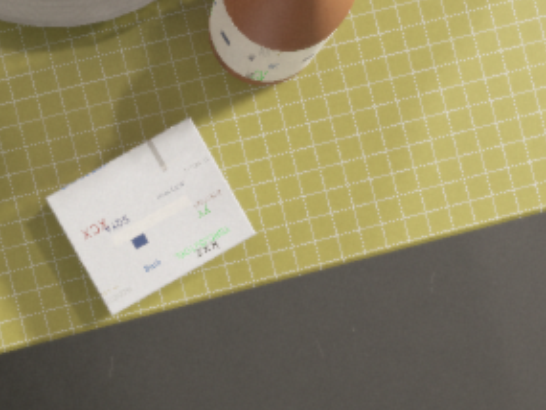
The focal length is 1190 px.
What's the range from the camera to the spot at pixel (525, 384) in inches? About 56 inches.
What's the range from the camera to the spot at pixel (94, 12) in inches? About 24 inches.
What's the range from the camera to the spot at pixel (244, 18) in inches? About 21 inches.
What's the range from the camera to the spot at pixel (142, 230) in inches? About 24 inches.
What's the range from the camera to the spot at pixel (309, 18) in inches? About 20 inches.
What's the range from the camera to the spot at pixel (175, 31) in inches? About 25 inches.
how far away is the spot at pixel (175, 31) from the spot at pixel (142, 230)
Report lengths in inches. About 4 inches.
